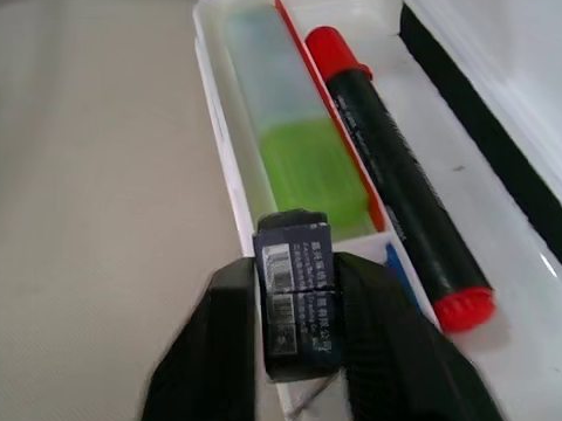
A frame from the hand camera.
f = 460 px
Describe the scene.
A gripper with dark fingers holds a small dark block with a printed label and barcode above the edge of a white container. Inside the container are a black marker with red ends, a thin red item, and something green and pale blue in a narrow compartment. A plain beige-gray surface fills the left side.
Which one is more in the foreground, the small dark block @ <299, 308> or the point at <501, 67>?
The small dark block @ <299, 308> is the nearer one.
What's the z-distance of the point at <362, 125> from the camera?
Looks like 15.4 cm.
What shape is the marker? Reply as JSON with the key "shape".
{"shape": "cylinder"}
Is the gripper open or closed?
Closed around an object
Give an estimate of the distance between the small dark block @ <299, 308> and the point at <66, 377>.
Approximately 8.9 cm.
